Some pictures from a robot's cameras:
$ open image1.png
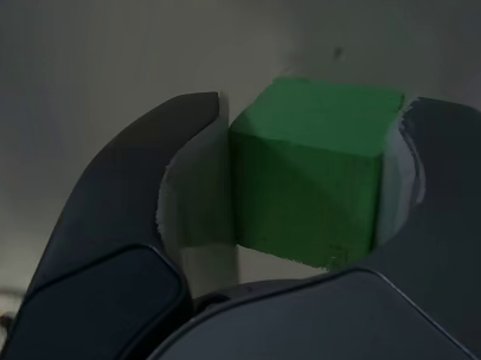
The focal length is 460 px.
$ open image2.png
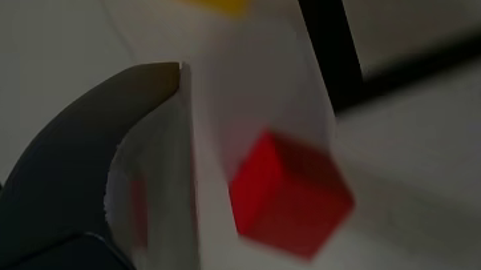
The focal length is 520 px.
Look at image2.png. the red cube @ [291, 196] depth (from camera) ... 9.5 inches
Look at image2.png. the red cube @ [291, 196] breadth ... 2.2 inches
